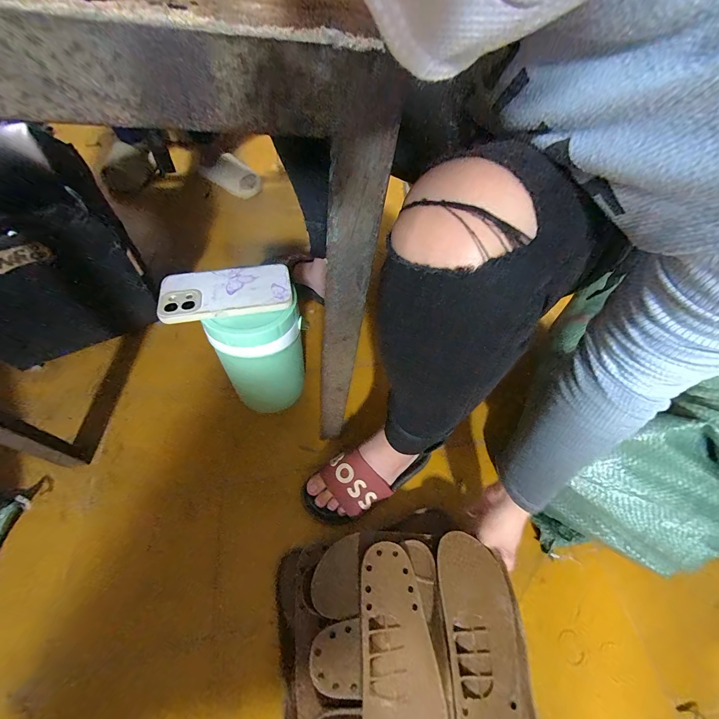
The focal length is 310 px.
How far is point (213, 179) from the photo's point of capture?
0.947m

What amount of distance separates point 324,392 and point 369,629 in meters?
0.289

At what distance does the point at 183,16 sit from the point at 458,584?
565 mm

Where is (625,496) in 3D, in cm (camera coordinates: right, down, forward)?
(32.4, 16.6, 38.3)

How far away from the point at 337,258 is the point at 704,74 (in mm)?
197

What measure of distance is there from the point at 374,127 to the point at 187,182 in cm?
118.7

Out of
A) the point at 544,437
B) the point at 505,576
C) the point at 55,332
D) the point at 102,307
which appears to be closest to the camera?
the point at 544,437

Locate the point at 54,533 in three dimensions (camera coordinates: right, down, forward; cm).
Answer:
(-44.7, 25.4, 46.1)

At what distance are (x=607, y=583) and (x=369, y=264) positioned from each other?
63.8cm

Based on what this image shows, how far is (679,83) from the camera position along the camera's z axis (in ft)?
0.410

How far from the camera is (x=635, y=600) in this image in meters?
0.505

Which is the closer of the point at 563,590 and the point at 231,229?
the point at 563,590

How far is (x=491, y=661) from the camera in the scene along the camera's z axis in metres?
0.375

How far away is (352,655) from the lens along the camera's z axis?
1.238 feet

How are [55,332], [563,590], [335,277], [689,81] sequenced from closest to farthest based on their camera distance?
[689,81] < [335,277] < [563,590] < [55,332]

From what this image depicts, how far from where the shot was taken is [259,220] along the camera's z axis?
3.510ft

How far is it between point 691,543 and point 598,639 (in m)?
0.223

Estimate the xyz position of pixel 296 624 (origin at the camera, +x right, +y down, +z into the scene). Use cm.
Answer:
(-8.4, 35.2, 41.8)

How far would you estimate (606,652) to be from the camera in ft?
1.491

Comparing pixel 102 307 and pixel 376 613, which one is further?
pixel 102 307

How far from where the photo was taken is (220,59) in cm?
14.3

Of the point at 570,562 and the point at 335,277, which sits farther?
the point at 570,562

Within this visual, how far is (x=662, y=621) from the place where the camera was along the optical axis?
495 millimetres
